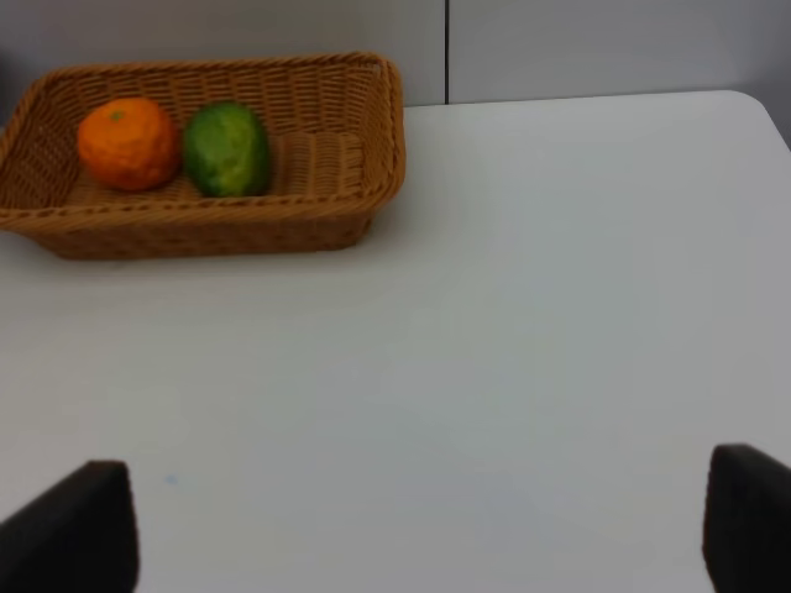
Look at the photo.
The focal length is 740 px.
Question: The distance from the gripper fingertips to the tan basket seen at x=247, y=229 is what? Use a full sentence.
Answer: The straight-line distance between the gripper tips and the tan basket seen at x=247, y=229 is 15.7 inches.

